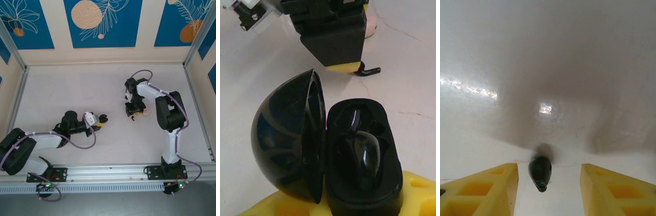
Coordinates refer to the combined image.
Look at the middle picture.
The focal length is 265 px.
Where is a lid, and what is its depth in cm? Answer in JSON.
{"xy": [286, 137], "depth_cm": 7.0}
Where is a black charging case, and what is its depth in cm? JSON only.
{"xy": [359, 180], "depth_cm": 7.0}
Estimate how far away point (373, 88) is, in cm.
28.4
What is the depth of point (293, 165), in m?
0.068
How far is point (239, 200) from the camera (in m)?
0.208
